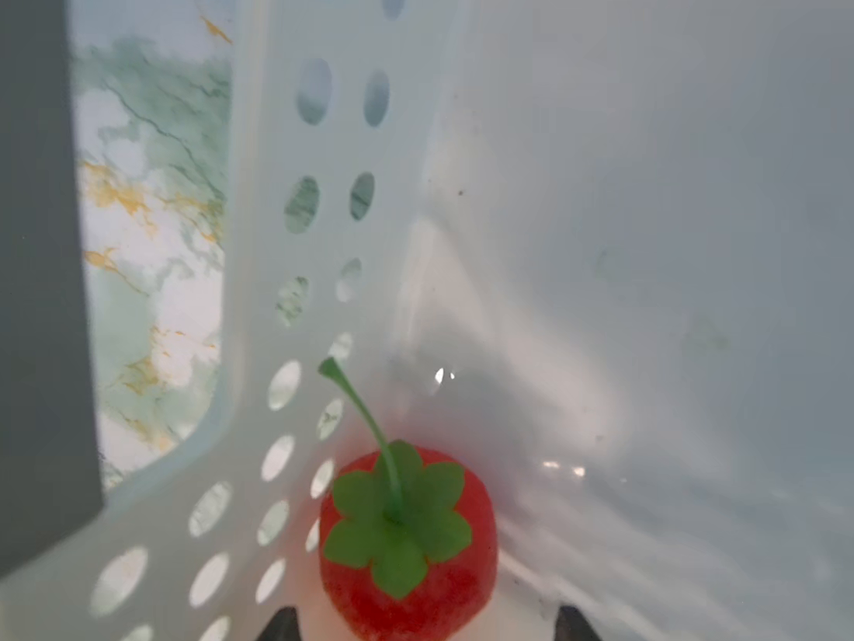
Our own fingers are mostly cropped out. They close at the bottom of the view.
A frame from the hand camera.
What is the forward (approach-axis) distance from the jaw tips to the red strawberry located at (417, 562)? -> Approx. 0.017 meters.
